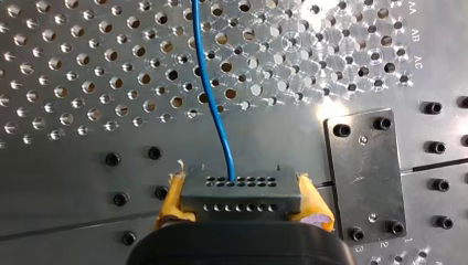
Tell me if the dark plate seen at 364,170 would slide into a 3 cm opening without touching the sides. No
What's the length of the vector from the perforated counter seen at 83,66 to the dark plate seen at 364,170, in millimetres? 220 mm
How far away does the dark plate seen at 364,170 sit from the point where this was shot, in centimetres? It's 25.2 cm away.
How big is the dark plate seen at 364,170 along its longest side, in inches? It's 3.9 in long.
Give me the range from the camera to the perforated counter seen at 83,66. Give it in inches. Approximately 9.4 in.
